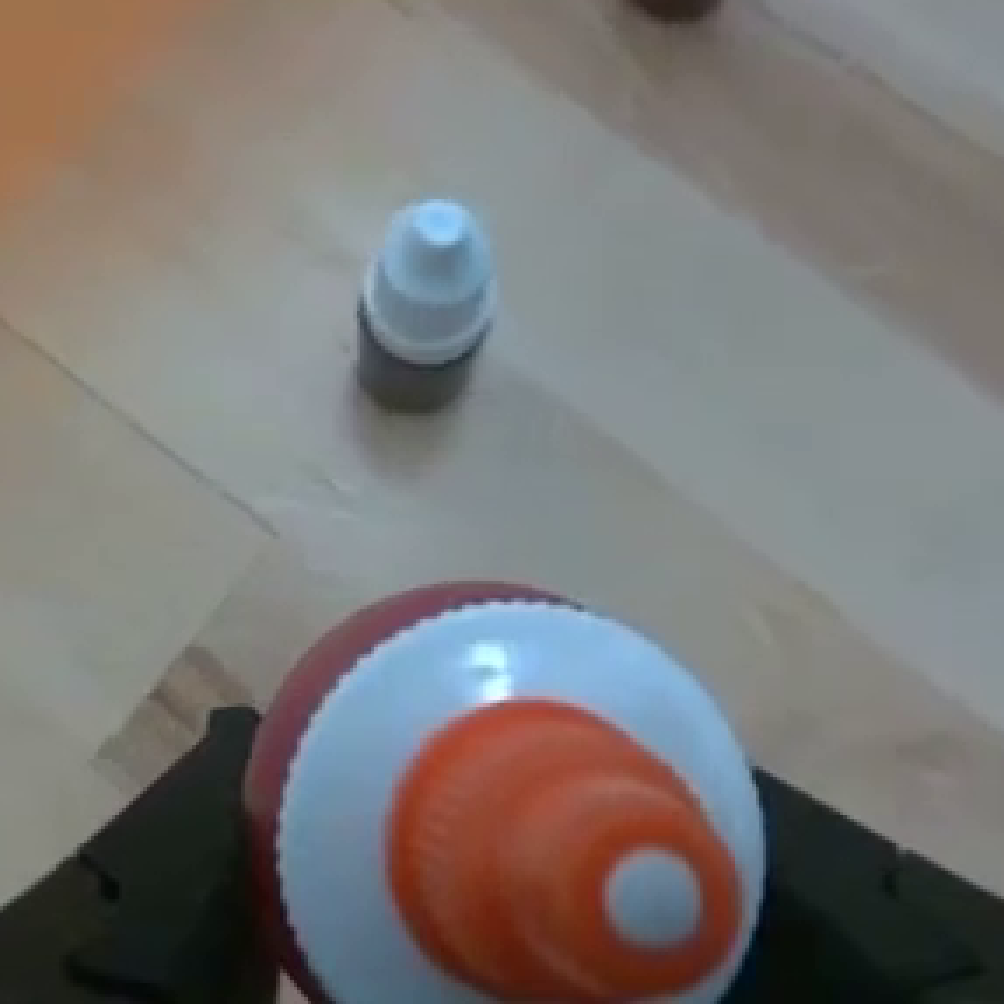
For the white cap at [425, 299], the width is 0.015m.
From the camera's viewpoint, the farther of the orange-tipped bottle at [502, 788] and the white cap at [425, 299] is the white cap.
